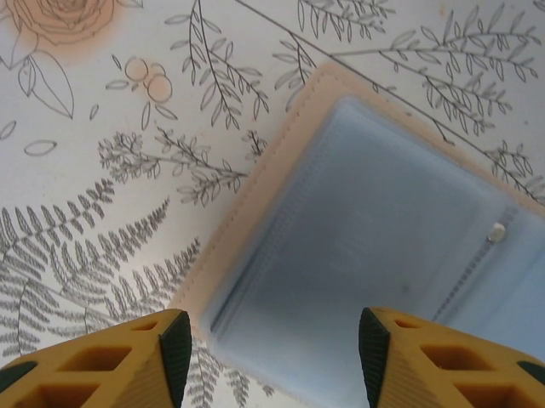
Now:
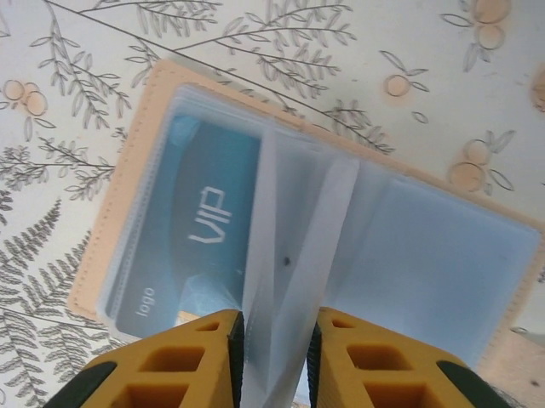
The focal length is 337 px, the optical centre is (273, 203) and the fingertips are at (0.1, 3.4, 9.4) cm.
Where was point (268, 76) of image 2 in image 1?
[431, 102]
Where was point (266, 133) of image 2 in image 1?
[432, 163]
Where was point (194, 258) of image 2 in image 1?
[323, 286]
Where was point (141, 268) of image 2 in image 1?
[264, 288]
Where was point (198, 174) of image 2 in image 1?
[349, 197]
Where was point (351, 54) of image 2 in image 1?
[528, 93]
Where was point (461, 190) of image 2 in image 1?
out of view
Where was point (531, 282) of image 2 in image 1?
out of view
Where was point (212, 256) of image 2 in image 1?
[344, 286]
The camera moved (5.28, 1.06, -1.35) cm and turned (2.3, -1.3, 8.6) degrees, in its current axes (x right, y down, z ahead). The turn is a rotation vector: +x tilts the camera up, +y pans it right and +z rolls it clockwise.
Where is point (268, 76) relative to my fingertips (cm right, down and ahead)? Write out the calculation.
In image 1: (431, 102)
Lens distortion: small
Without the rotation = (431, 102) rotated by (-2.3, 1.3, -8.6) degrees = (422, 93)
Shift in x = 422 - 268 = 154 px
Pixels from centre = 422 - 273 = 149 px
Depth = (focal length × move right - pixels from centre × move ahead) / shift = (337 × 5.28 - 149 × (-1.35)) / 154 = (1779.36 - (-201.15)) / 154 = 1980.51 / 154 = 12.9 cm
Right of the camera = (x - centre x) × depth / focal length = (268 - 273) × 12.9 / 337 = -0.2 cm
Down from the camera = (y - centre y) × depth / focal length = (76 - 203) × 12.9 / 337 = -4.9 cm
From the fingertips = (right, down, depth) - fingertips = (-0.2, -4.9, 12.9) - (0.1, 3.4, 9.4) = (-0.3, -8.3, 3.5) cm
Would the fingertips close on that exact spot? no
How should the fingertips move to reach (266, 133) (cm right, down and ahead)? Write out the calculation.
In image 1: (432, 163)
Lens distortion: small
Without the rotation = (432, 163) rotated by (-2.3, 1.3, -8.6) degrees = (434, 152)
Shift in x = 434 - 266 = 168 px
Pixels from centre = 434 - 273 = 161 px
Depth = (focal length × move right - pixels from centre × move ahead) / shift = (337 × 5.28 - 161 × (-1.35)) / 168 = (1779.36 - (-217.35)) / 168 = 1996.71 / 168 = 11.9 cm
Right of the camera = (x - centre x) × depth / focal length = (266 - 273) × 11.9 / 337 = -0.2 cm
Down from the camera = (y - centre y) × depth / focal length = (133 - 203) × 11.9 / 337 = -2.5 cm
From the fingertips = (right, down, depth) - fingertips = (-0.2, -2.5, 11.9) - (0.1, 3.4, 9.4) = (-0.3, -5.9, 2.5) cm
Would the fingertips close on that exact spot? no
